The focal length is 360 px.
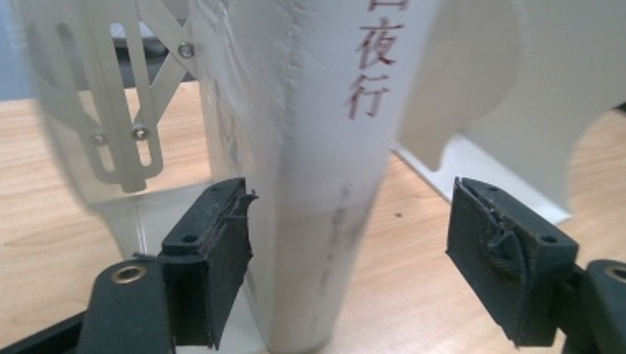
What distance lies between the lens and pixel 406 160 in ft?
1.05

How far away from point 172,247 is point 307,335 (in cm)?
12.1

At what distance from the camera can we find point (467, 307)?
8.46 inches

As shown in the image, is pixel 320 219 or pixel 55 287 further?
pixel 55 287

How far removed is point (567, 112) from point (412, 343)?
212 millimetres

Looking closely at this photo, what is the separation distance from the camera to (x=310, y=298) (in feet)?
0.51

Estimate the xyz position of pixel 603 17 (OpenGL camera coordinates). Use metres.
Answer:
(0.194, 0.107, -0.240)

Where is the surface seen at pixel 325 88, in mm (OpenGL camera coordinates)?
(3, 25, -99)

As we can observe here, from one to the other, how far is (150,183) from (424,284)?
0.664 feet

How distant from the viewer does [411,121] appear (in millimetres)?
275

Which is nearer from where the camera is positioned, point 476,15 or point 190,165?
point 476,15

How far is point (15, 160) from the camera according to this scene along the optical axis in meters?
0.26

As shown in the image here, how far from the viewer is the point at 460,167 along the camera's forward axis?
32.0 cm

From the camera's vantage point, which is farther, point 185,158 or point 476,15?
point 185,158

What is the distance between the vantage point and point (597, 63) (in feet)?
0.81

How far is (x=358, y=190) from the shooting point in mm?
125

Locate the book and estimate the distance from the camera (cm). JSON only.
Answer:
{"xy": [325, 150], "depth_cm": 11.1}

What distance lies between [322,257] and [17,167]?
25.2 centimetres
